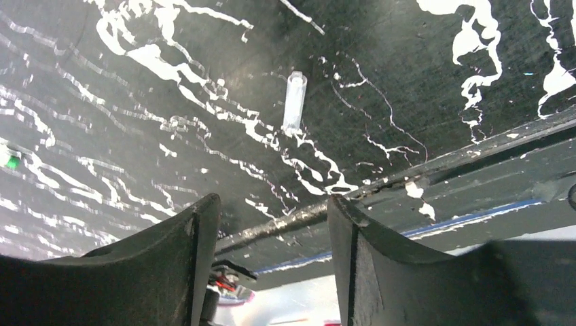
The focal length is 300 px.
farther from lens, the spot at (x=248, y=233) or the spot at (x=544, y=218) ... The spot at (x=248, y=233)
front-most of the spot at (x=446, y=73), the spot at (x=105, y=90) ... The spot at (x=446, y=73)
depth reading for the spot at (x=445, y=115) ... 19.1 centimeters
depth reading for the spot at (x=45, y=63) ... 19.1 centimeters
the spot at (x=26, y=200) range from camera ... 33.9 centimeters
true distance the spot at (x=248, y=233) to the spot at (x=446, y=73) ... 26.1 centimeters
